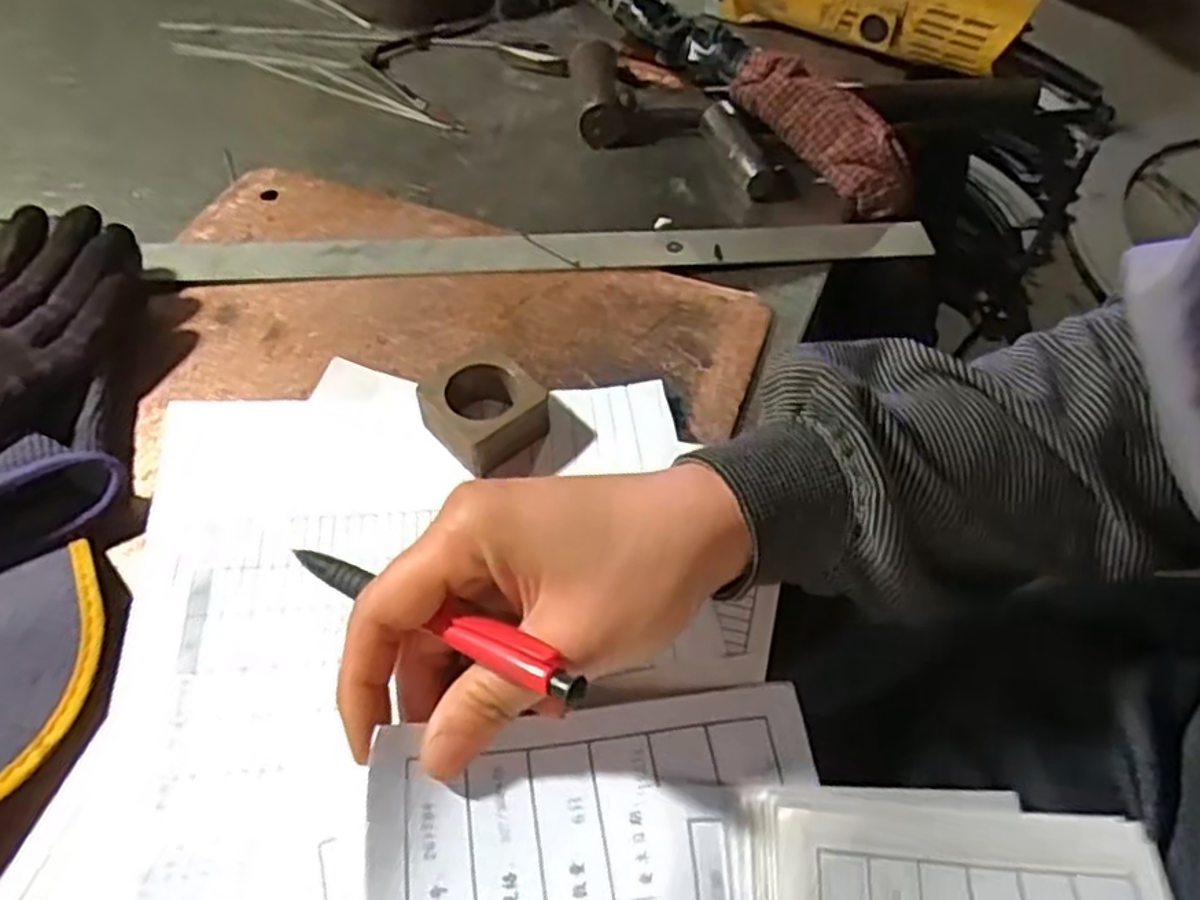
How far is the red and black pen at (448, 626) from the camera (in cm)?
25.8
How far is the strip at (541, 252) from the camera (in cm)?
43.2
